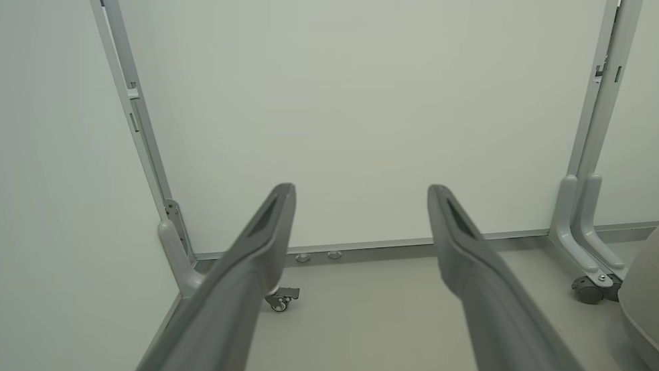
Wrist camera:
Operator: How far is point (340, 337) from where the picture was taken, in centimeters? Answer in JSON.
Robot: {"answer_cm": 69.1}
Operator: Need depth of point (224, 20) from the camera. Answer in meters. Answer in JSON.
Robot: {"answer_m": 0.613}
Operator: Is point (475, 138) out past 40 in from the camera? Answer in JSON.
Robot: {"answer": false}
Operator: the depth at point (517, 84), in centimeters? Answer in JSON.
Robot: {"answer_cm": 66.6}
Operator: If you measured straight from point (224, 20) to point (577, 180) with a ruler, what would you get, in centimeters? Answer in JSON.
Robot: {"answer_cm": 86.6}
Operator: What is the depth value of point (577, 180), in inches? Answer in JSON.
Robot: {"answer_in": 29.7}
